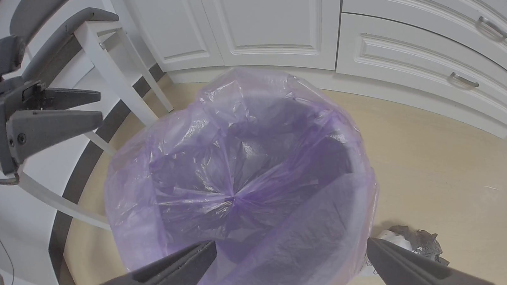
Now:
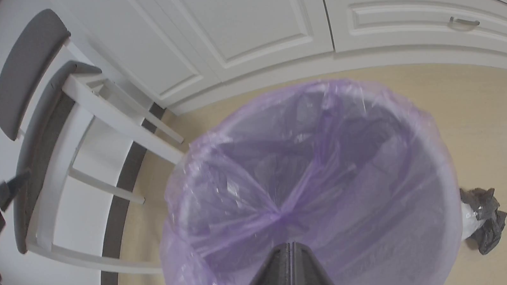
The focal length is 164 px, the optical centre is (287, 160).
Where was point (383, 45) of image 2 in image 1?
[381, 79]
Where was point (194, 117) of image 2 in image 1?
[189, 90]
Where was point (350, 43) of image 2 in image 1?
[351, 68]
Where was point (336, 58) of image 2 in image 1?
[334, 78]
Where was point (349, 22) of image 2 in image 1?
[356, 49]
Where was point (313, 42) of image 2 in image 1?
[318, 57]
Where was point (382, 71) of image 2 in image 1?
[373, 103]
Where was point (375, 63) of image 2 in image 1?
[369, 93]
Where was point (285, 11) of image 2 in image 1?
[302, 21]
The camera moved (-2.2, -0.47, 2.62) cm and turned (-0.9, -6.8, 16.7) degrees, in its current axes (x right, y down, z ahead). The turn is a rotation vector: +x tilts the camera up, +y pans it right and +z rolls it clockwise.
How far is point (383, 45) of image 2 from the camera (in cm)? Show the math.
In image 1: (381, 79)
Lens distortion: too large to triangulate
Depth ≈ 36.9 cm
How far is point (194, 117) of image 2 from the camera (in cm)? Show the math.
In image 1: (189, 90)
Lens distortion: too large to triangulate
Depth ≈ 67.7 cm
